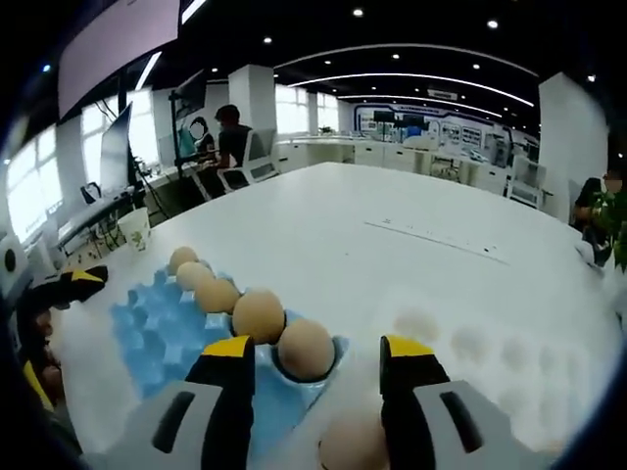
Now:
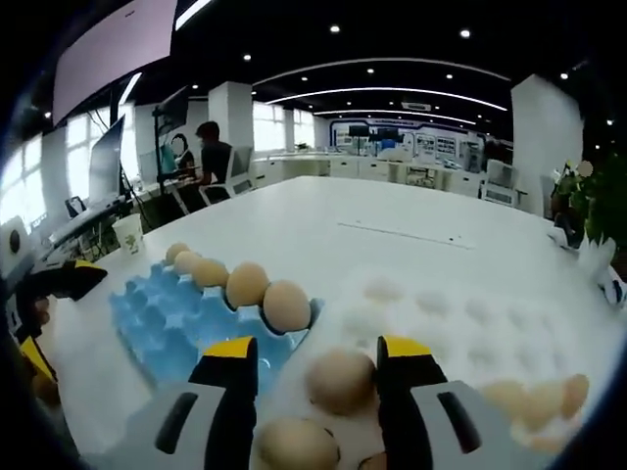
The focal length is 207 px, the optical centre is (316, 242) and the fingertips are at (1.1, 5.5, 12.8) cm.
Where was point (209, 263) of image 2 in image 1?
[214, 283]
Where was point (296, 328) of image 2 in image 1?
[314, 375]
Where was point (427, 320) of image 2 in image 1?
[462, 365]
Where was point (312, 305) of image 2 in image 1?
[334, 343]
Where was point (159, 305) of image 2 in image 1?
[159, 328]
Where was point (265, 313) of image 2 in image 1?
[278, 354]
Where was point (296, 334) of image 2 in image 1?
[313, 386]
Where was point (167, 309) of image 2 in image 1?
[167, 335]
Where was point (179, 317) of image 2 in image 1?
[179, 349]
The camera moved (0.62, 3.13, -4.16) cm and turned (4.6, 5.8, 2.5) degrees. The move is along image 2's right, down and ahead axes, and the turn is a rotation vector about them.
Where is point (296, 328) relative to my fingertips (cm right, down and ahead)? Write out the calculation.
Match in image 1: (314, 375)
Lens distortion: too large to triangulate
Depth by eye: about 15.2 cm
Right of the camera: about -1.6 cm
Down from the camera: about 6.7 cm
Offset = (right, down, depth) - fingertips = (-1.6, 6.7, 15.2) - (1.1, 5.5, 12.8) = (-2.7, 1.2, 2.4) cm
If I closed now, would that point be between the fingertips? no
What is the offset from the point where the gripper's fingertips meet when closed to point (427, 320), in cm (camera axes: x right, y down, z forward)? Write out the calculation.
Match in image 1: (462, 365)
Lens distortion: too large to triangulate
Depth by eye: about 14.8 cm
Right of the camera: about 9.3 cm
Down from the camera: about 6.6 cm
Offset = (right, down, depth) - fingertips = (9.3, 6.6, 14.8) - (1.1, 5.5, 12.8) = (8.2, 1.1, 2.0) cm
If I closed now, would that point be between the fingertips? no
